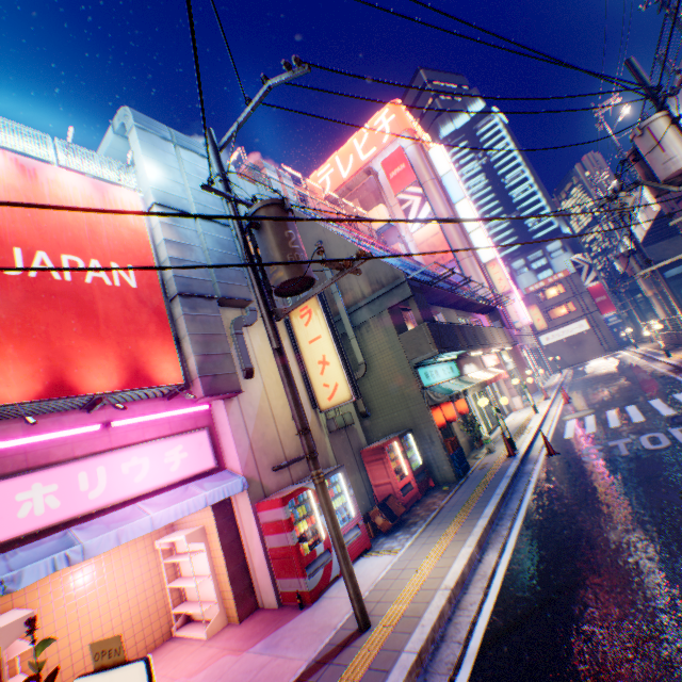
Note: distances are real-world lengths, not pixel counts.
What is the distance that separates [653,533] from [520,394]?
822 inches

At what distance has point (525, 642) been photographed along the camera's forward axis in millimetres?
4262

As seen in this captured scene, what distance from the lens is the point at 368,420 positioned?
44.8ft

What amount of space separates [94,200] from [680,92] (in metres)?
22.5

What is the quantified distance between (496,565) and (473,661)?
2212 mm

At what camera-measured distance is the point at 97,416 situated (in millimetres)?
6520

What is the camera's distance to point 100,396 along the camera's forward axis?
6.04 meters

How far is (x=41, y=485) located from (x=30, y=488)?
129mm

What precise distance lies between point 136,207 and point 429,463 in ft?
38.6

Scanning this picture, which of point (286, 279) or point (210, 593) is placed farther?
point (210, 593)

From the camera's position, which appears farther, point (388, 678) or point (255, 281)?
point (255, 281)

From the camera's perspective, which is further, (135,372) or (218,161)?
(218,161)

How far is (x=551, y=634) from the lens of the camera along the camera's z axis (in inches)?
167

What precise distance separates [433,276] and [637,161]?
1428cm

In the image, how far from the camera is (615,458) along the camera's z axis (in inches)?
356

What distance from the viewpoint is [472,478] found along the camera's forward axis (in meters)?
11.1

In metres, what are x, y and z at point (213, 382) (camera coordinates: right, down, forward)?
(-2.83, 0.91, 7.57)

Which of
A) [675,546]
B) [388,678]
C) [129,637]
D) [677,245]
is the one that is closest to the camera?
[388,678]

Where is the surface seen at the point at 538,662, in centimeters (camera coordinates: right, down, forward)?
(227, 370, 392)

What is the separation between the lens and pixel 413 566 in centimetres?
674

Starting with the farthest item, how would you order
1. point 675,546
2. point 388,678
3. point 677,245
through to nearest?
1. point 677,245
2. point 675,546
3. point 388,678

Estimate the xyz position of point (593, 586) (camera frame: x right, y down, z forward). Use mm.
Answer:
(3534, 3444, 4781)

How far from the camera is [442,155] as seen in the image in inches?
1379
